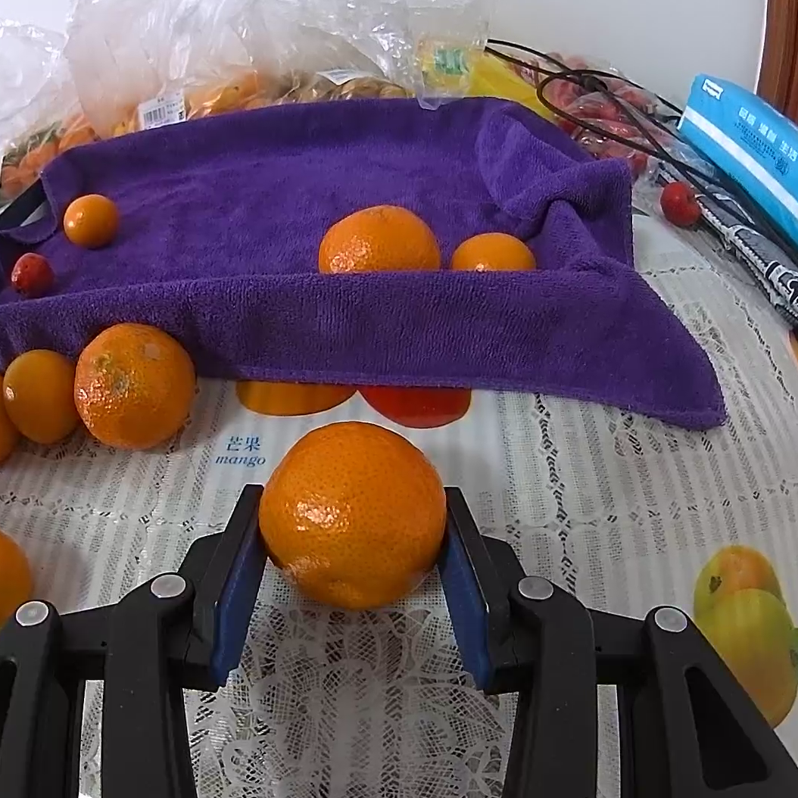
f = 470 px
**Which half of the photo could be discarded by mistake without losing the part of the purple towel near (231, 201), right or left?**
right

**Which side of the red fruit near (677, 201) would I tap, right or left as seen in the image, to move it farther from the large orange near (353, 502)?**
left

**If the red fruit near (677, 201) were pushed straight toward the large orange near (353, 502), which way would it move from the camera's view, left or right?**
left

